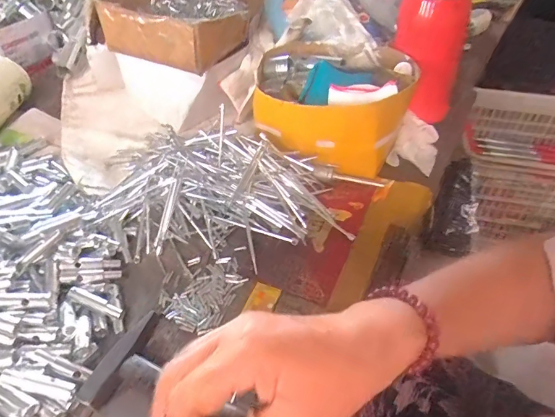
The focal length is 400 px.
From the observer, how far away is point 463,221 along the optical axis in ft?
3.01

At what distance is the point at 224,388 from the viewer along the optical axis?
204 mm

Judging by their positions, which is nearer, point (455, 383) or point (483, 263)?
point (483, 263)

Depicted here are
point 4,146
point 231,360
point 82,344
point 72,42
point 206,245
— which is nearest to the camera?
point 231,360

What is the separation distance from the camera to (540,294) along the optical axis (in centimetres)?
31.9

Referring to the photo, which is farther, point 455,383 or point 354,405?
point 455,383

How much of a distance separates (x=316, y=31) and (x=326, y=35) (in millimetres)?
13

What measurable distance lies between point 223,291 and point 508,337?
239 mm

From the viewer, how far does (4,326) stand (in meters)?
0.30

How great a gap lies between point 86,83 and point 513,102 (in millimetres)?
1145

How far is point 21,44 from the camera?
0.64m

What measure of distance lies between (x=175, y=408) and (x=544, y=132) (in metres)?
1.32

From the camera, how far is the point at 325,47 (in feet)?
1.66

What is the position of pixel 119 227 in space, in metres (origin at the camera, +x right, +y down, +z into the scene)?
(-0.161, 0.020, 0.411)

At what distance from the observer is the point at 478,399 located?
42.8 cm

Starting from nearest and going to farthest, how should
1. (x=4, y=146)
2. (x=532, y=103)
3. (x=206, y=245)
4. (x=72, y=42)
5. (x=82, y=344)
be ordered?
(x=82, y=344) < (x=206, y=245) < (x=4, y=146) < (x=72, y=42) < (x=532, y=103)

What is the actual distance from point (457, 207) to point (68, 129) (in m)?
0.80

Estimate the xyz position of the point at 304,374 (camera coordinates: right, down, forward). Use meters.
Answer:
(0.015, 0.090, 0.219)

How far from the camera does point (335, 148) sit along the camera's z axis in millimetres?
452

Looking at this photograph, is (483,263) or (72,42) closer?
(483,263)

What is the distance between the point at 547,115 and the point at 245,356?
1.29 meters

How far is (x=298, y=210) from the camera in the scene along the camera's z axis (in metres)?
0.42

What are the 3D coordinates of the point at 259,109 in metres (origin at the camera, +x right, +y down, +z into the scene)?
(-0.020, -0.109, 0.446)
